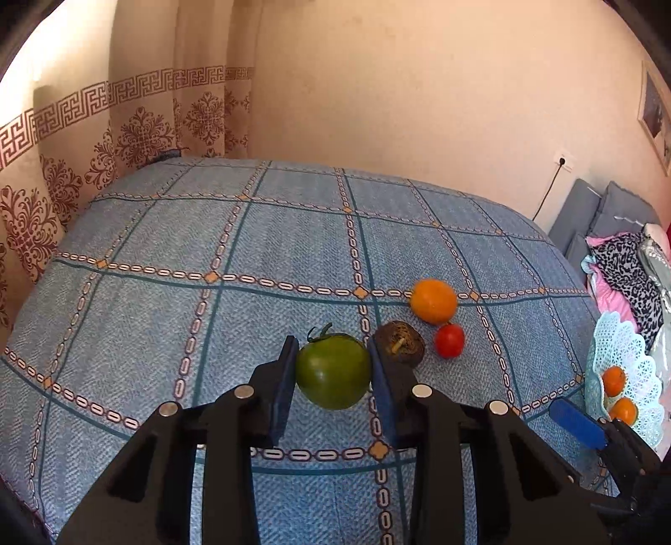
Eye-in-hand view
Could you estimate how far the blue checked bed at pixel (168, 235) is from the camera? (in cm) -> 22.1 cm
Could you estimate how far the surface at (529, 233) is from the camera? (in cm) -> 37.7 cm
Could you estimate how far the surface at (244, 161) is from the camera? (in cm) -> 39.7 cm
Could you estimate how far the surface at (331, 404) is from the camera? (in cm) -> 10.8 cm
